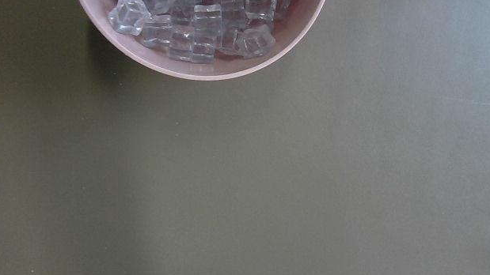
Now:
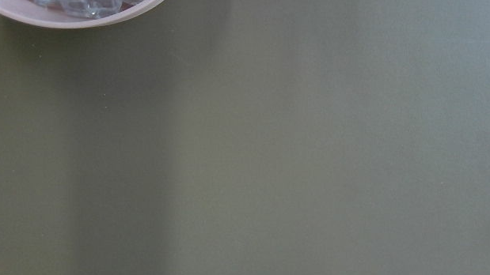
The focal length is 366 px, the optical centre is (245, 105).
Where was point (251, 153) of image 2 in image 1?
[298, 182]
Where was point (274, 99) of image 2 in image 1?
[321, 138]
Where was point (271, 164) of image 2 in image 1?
[313, 192]
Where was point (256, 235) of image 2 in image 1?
[296, 251]
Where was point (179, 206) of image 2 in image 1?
[233, 225]
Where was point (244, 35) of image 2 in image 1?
[302, 81]
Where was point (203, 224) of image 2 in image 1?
[252, 241]
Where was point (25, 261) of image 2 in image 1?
[86, 272]
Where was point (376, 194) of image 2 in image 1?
[393, 220]
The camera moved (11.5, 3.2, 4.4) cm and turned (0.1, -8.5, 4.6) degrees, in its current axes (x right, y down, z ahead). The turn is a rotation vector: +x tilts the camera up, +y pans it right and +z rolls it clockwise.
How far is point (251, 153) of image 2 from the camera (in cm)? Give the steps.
Match in image 1: (298, 182)
Lens distortion: small
Without the rotation = (298, 182) rotated by (-0.1, 8.5, -4.6) degrees = (361, 178)
Shift in x = 361 - 251 = 110 px
Pixels from centre = 361 - 245 = 116 px
Depth = (focal length · move right - pixels from centre · move ahead) / shift = (366 · 11.5 - 116 · 4.4) / 110 = (4209 - 510.4) / 110 = 3698.6 / 110 = 33.6 cm
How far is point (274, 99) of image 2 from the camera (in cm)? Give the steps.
Match in image 1: (321, 138)
Lens distortion: small
Without the rotation = (321, 138) rotated by (-0.1, 8.5, -4.6) degrees = (382, 131)
Shift in x = 382 - 274 = 108 px
Pixels from centre = 382 - 245 = 137 px
Depth = (focal length · move right - pixels from centre · move ahead) / shift = (366 · 11.5 - 137 · 4.4) / 108 = (4209 - 602.8) / 108 = 3606.2 / 108 = 33.4 cm
